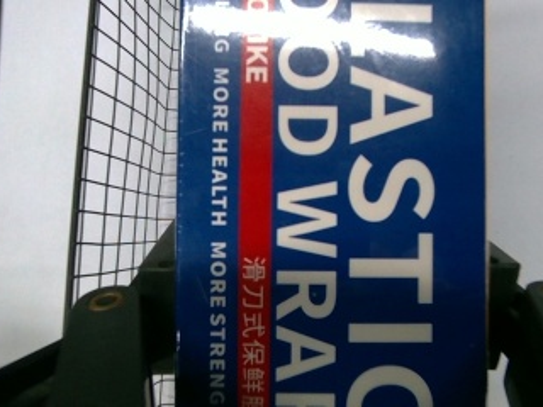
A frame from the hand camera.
(1) Which of the point at (167, 151) and the box at (330, 170) is at the greater distance from the camera?
Solution: the point at (167, 151)
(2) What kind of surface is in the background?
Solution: The background is a plain, pale white or light grey surface.
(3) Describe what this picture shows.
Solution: A dark blue box with large white lettering and a red stripe is seen close up between black gripper parts, with a black wire mesh item behind it on a pale surface.
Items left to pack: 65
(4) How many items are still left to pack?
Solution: 65 items
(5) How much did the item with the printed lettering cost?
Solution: The photo doesn't show a price, so I can't tell.
(6) what is distance between the point at (370, 48) and the box at (330, 170)
In mm, please.
Solution: 20 mm
